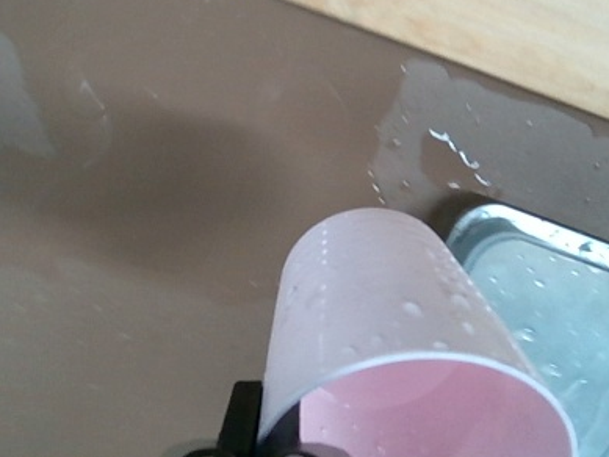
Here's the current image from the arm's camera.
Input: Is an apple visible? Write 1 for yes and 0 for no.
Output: 0
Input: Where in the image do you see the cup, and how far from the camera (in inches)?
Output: (399,331), 4.8 inches
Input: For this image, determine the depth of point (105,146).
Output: 11.6 inches
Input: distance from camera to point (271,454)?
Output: 5.0 inches
